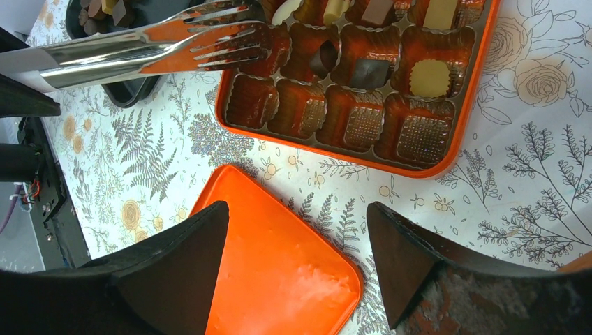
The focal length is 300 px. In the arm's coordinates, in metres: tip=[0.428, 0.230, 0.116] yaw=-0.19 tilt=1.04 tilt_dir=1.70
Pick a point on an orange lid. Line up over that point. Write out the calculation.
Orange lid: pixel (288, 291)
Spot straight below the gripper: (362, 202)
Gap right in the image ≈ -0.069 m
Gap up in the image ≈ -0.080 m
Image right, in the arm's axes = (cos(yaw), sin(yaw)) = (cos(-0.19), sin(-0.19)) = (0.982, -0.189)
Image up, in the arm's axes = (-sin(yaw), cos(yaw)) = (0.189, 0.982)
Move = gap right × image right + gap up × image up = -0.069 × (0.982, -0.189) + (-0.080) × (0.189, 0.982) = (-0.083, -0.066) m
Target = tip + move = (0.428, 0.230) + (-0.083, -0.066) = (0.345, 0.164) m
Length of the move = √((-0.083)² + (-0.066)²) = 0.106 m
Already lined up (within 0.02 m)? 0.106 ≥ 0.02, so no
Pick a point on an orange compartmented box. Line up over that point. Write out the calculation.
Orange compartmented box: pixel (389, 128)
Spot straight below the gripper: (362, 202)
Gap right in the image ≈ 0.029 m
Gap up in the image ≈ 0.052 m
Image right, in the arm's axes = (cos(yaw), sin(yaw)) = (cos(-0.19), sin(-0.19)) = (0.982, -0.189)
Image up, in the arm's axes = (-sin(yaw), cos(yaw)) = (0.189, 0.982)
Move = gap right × image right + gap up × image up = 0.029 × (0.982, -0.189) + 0.052 × (0.189, 0.982) = (0.038, 0.046) m
Target = tip + move = (0.428, 0.230) + (0.038, 0.046) = (0.466, 0.276) m
Length of the move = √(0.038² + 0.046²) = 0.060 m
Already lined up (within 0.02 m)? 0.060 ≥ 0.02, so no
